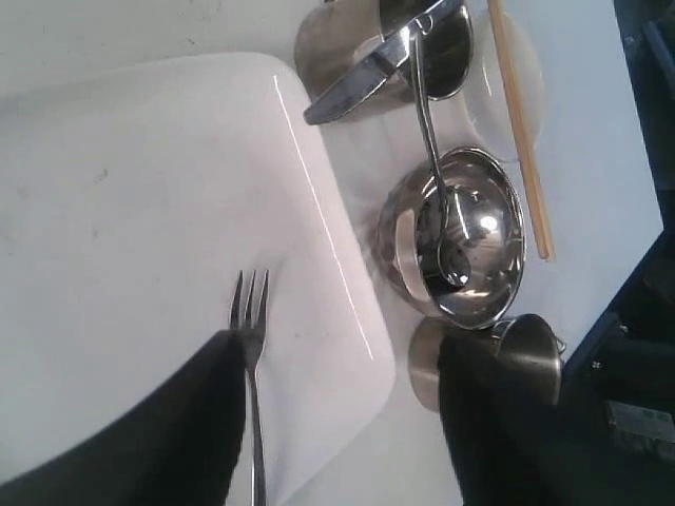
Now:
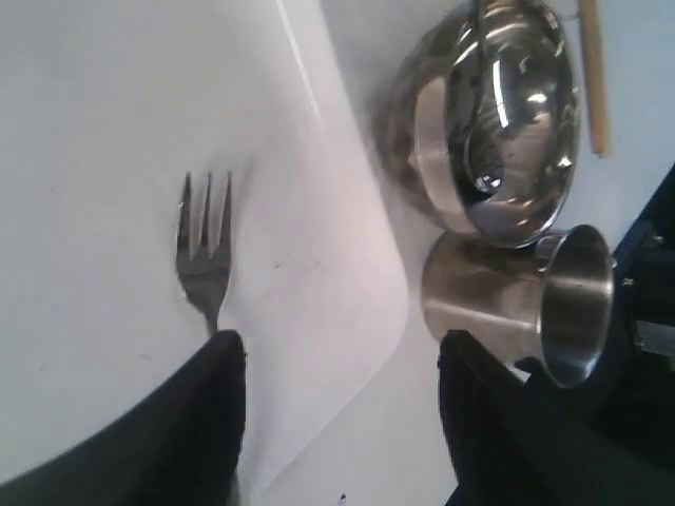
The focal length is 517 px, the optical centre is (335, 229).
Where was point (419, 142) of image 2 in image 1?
[398, 251]
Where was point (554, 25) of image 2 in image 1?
[498, 169]
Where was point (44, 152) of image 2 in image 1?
[157, 258]
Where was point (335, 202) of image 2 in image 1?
[340, 292]
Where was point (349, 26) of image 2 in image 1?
[352, 168]
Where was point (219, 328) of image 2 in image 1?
[256, 379]
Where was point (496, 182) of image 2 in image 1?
[463, 278]
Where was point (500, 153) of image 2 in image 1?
[467, 256]
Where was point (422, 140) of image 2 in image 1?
[400, 249]
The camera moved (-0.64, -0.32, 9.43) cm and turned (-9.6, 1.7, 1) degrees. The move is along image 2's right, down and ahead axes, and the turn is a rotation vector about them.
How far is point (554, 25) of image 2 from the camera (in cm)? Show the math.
Match in image 1: (498, 169)
Lens distortion: small
Corrected for the turn = (498, 169) rotated by (9.6, -1.7, -1) degrees = (485, 77)
Shift in x = 485 − 554 = -69 px
Pixels from centre = 485 − 335 = 150 px
Depth = (focal length × move right − pixels from centre × move ahead) / shift = (517 × (-0.64) − 150 × 9.43) / (-69) = (-330.88 − 1414.5) / (-69) = -1745.38 / (-69) = 25.3 cm
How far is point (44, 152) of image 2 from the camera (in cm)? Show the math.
Match in image 1: (157, 258)
Lens distortion: small
Corrected for the turn = (157, 258) rotated by (9.6, -1.7, -1) degrees = (139, 174)
Shift in x = 139 − 44 = 95 px
Pixels from centre = 139 − 335 = -196 px
Depth = (focal length × move right − pixels from centre × move ahead) / shift = (517 × (-0.64) − (-196) × 9.43) / 95 = (-330.88 − (-1848.28)) / 95 = 1517.4 / 95 = 16.0 cm
